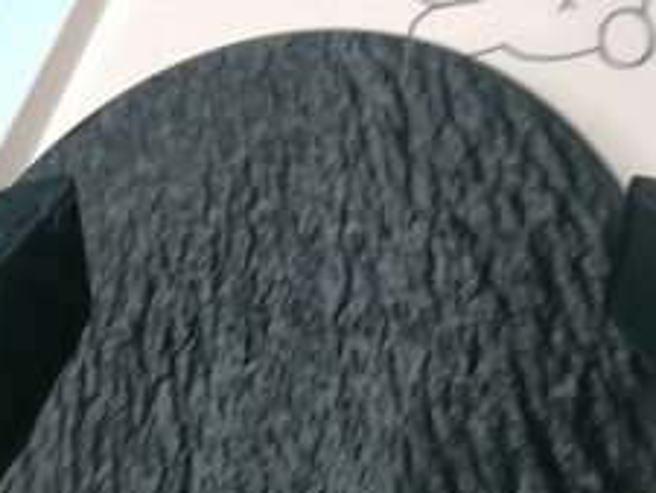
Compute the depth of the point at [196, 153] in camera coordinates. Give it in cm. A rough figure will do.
approx. 19 cm
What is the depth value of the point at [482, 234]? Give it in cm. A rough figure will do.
approx. 15 cm
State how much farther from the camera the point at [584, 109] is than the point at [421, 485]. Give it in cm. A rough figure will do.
approx. 5 cm
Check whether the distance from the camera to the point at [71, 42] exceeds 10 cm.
yes
